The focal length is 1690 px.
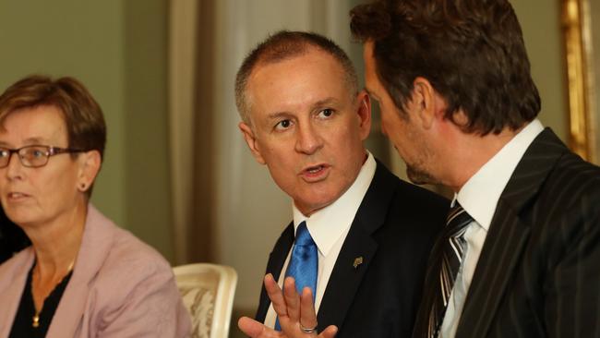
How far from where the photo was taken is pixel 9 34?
836 cm

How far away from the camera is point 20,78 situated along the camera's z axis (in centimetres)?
843

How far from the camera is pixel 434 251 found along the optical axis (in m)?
3.88

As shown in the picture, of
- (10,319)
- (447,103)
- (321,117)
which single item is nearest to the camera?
(447,103)

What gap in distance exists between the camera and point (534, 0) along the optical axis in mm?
6527

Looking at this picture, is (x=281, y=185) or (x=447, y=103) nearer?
(x=447, y=103)

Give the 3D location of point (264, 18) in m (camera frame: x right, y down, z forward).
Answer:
(-0.16, -0.70, 7.82)

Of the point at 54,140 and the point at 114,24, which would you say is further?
the point at 114,24

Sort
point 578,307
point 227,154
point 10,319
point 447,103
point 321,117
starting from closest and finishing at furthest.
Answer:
point 578,307 < point 447,103 < point 321,117 < point 10,319 < point 227,154

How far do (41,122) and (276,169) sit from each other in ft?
5.05

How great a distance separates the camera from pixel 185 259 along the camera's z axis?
8203 mm

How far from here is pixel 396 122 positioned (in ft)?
11.5

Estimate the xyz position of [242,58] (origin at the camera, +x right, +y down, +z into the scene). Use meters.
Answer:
(-0.27, -0.52, 8.01)

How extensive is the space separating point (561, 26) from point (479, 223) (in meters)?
3.07

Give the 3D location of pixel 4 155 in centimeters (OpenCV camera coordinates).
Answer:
(-101, -5, 576)

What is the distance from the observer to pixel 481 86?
3234mm

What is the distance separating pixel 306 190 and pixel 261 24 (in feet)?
11.6

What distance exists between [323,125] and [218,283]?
5.47ft

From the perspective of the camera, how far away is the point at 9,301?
5801 mm

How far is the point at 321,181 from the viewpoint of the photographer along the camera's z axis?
14.2 feet

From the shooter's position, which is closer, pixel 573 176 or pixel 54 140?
pixel 573 176

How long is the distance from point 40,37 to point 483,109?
5.65 metres

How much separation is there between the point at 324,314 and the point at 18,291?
6.49ft
